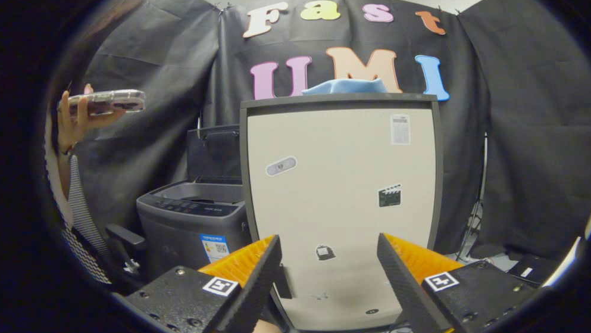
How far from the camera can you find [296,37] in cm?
76.9

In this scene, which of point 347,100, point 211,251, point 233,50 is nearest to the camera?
point 347,100

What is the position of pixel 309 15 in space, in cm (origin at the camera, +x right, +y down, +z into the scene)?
(2.2, -91.8, 73.3)

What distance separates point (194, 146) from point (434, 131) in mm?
760

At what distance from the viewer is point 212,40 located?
0.768 metres

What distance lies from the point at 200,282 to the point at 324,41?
102.5 cm

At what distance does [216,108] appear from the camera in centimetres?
87.6

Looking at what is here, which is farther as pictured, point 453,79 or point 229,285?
point 453,79

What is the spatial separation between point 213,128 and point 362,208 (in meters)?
0.595

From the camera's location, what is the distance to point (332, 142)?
0.929ft

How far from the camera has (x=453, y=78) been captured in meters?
0.661

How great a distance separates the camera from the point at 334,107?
0.278 m

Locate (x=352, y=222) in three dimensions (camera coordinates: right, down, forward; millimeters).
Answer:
(86, 101, 283)

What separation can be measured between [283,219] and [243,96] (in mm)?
776

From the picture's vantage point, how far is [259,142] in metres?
0.300

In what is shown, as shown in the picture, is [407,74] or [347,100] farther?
[407,74]

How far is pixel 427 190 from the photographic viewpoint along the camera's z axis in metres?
0.262

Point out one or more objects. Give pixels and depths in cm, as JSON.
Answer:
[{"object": "beige cabinet", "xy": [338, 198], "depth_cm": 28.6}, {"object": "grey washing machine", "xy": [193, 228], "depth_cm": 38.1}]
